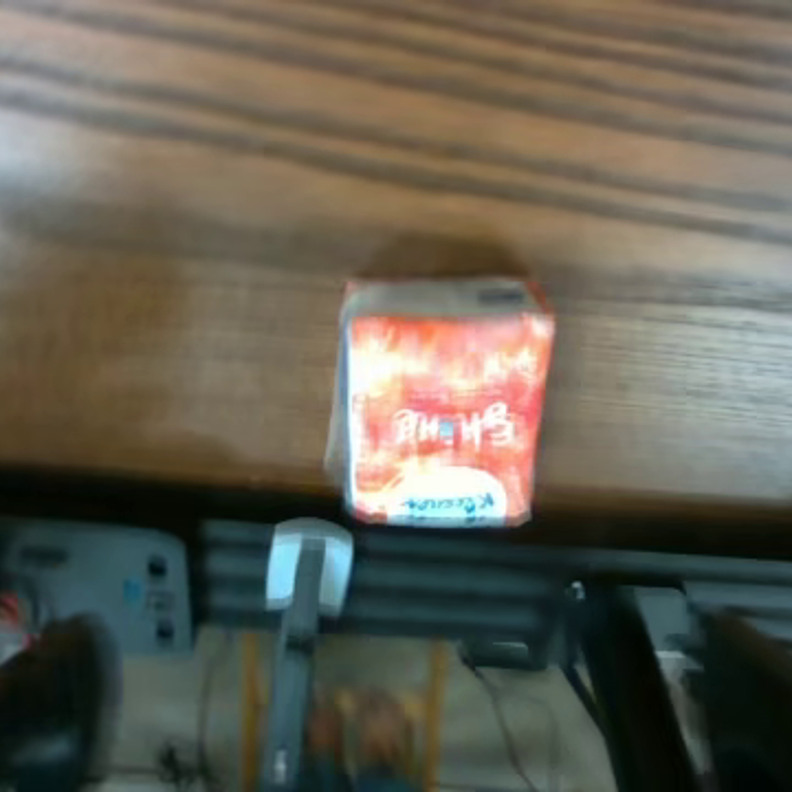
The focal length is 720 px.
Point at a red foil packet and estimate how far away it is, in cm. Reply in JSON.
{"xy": [445, 339], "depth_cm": 18.0}
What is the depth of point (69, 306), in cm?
20.3
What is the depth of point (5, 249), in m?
0.19
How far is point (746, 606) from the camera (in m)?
0.26
